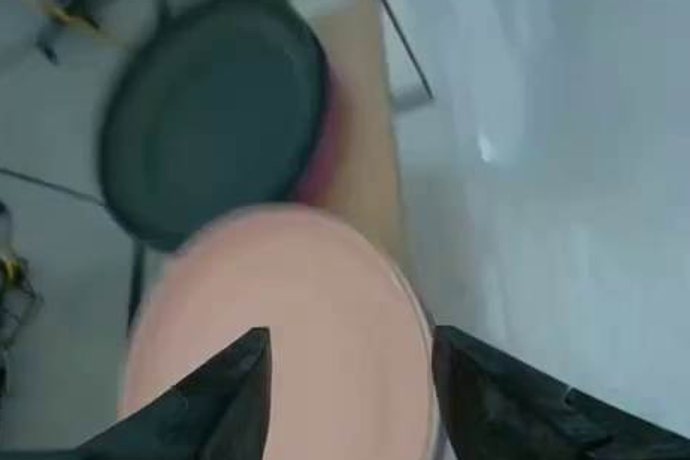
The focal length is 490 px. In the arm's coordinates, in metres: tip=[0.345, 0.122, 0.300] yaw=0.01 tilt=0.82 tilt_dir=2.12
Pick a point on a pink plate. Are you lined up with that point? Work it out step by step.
Pink plate: pixel (293, 350)
Where the gripper would land if lowered straight down: (524, 403)
Offset right in the picture ≈ -0.108 m
Offset up in the picture ≈ 0.028 m
Picture right, in the arm's axes = (cos(yaw), sin(yaw)) = (cos(0.01), sin(0.01)) = (1.000, 0.010)
Picture up, in the arm's axes = (-sin(yaw), cos(yaw)) = (-0.010, 1.000)
Move = offset right * picture right + offset up * picture up = -0.108 * (1.000, 0.010) + 0.028 * (-0.010, 1.000) = (-0.108, 0.027) m
Goal = tip + move = (0.345, 0.122) + (-0.108, 0.027) = (0.237, 0.149) m
Distance to move = sqrt((-0.108)^2 + 0.027^2) = 0.111 m
Lined up (within 0.02 m)? 0.111 >= 0.02, so no
